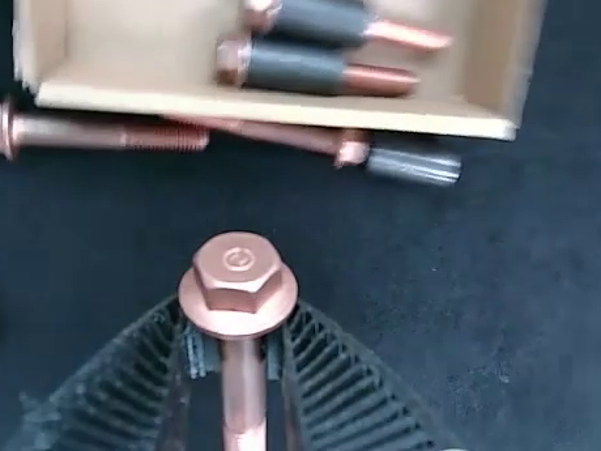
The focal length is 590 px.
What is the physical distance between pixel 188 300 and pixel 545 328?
19.4cm

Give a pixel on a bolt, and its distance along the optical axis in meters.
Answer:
[238, 309], 0.116 meters

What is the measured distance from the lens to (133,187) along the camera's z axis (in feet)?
0.71

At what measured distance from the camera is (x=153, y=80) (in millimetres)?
196

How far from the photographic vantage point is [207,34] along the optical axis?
20.3 cm

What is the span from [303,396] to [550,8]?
0.18m

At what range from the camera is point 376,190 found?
0.23 metres

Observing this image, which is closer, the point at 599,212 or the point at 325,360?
the point at 325,360

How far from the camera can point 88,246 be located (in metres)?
0.22

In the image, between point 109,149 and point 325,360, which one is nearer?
point 325,360

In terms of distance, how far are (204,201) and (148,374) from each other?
12.7 cm

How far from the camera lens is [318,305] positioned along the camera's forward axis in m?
0.24

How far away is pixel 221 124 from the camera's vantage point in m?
0.21

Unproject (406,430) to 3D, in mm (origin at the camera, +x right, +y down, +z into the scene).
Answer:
(16, 31, 90)

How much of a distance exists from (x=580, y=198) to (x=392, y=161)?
3.24 inches

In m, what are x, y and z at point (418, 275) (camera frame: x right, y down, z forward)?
(0.048, 0.020, 0.245)

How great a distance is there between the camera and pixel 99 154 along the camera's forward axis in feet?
0.69

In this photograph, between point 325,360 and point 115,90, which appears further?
point 115,90
